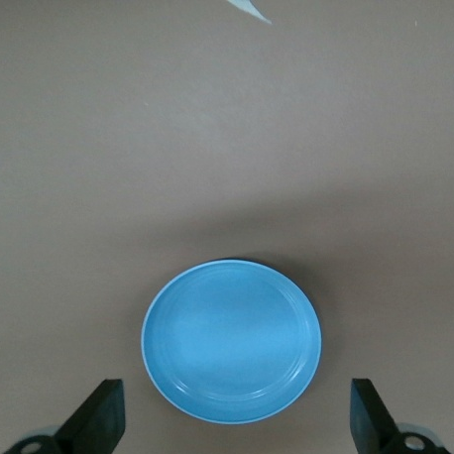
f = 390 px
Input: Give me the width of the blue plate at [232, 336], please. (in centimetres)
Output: 19.6
